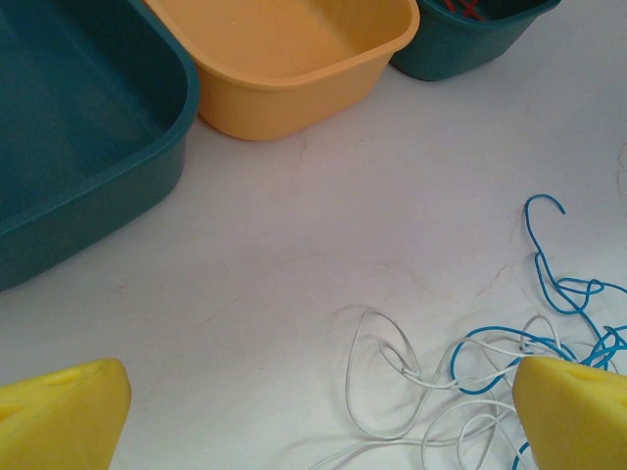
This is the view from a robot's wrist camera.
Operator: Can you tell me whether the teal tray near (x=99, y=85) is more than 0.3 metres from the gripper's fingertips in a straight line?
A. No B. Yes
Robot: A
Operator: Is the gripper to the left or right of the orange bin near (x=281, y=64) in the image?
A. right B. left
Robot: A
Operator: Looking across the image horizontally, which side of the dark teal bin near (x=452, y=44) are the gripper fingers on?
A. left B. right
Robot: A
Operator: Moving 0.59 metres along the pointing direction, do the gripper's fingertips overshoot the orange bin near (x=281, y=64)?
A. No B. Yes
Robot: B
